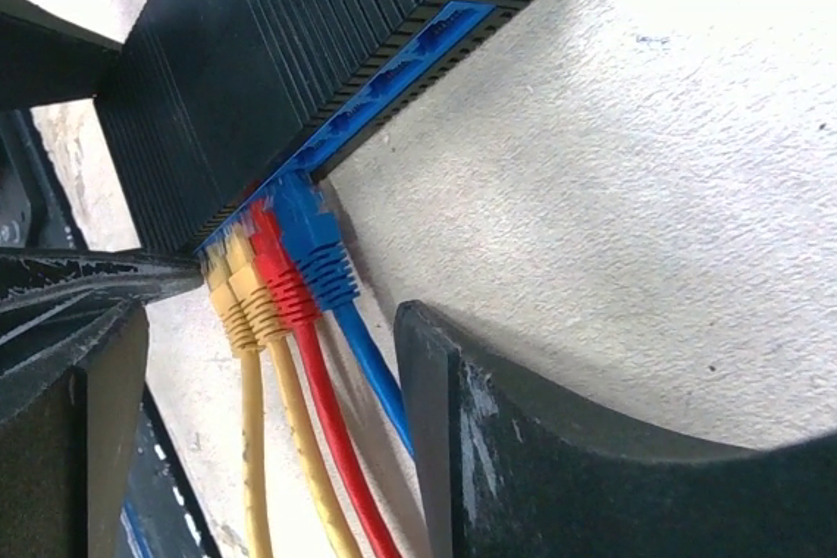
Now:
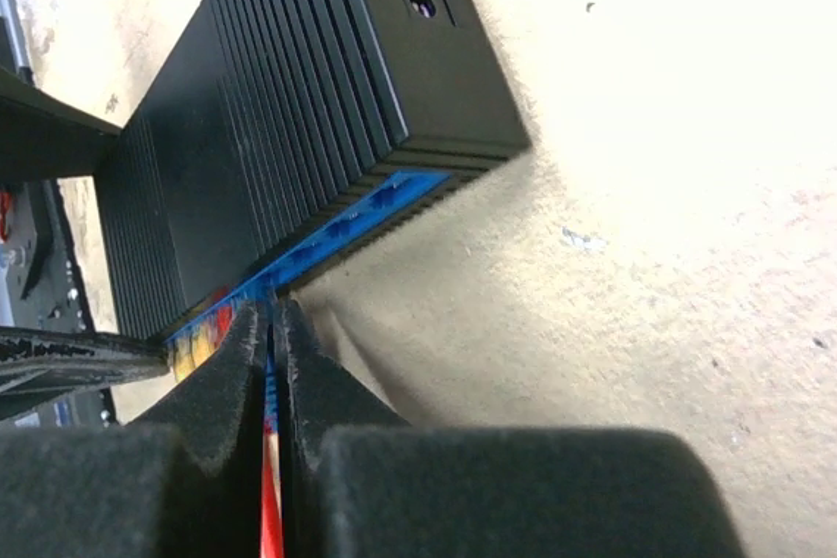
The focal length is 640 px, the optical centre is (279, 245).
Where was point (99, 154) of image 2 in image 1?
[100, 75]
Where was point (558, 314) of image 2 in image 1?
[639, 125]
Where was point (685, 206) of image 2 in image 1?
out of view
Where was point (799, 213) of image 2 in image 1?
out of view
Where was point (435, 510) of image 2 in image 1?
on the gripper
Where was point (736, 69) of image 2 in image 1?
out of view
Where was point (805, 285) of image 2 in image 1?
out of view
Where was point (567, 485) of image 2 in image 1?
on the gripper
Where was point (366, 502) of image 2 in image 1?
on the gripper
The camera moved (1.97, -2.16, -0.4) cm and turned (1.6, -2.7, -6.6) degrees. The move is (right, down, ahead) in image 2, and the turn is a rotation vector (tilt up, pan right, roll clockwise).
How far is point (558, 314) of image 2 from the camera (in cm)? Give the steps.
Match in image 1: (639, 125)
Lens distortion: small
With the camera's turn undone = (639, 125) rotated by (-1.6, 2.7, 6.6) degrees = (689, 185)
Parallax in x = 689 - 558 = 131 px
Pixels from centre = 689 - 279 = 410 px
Depth = (focal length * move right - pixels from centre * move ahead) / parallax = (640 * 1.97 - 410 * (-0.4)) / 131 = (1260.8 - (-164)) / 131 = 1424.8 / 131 = 10.9 cm
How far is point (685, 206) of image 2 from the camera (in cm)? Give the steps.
Match in image 1: out of view, so can't triangulate
Depth ≈ 9.0 cm
